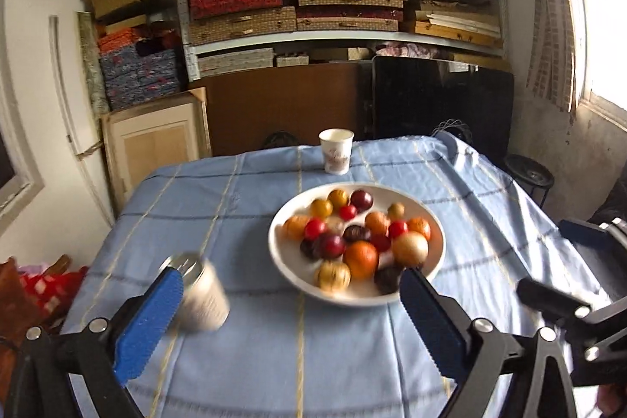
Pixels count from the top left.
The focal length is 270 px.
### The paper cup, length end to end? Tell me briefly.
I'd guess 10.4 centimeters.

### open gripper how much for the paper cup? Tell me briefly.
It's about 6.2 centimeters across.

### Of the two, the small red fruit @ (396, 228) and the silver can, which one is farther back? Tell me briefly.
Farther: the small red fruit

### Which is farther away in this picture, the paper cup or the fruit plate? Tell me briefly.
Looks like the paper cup.

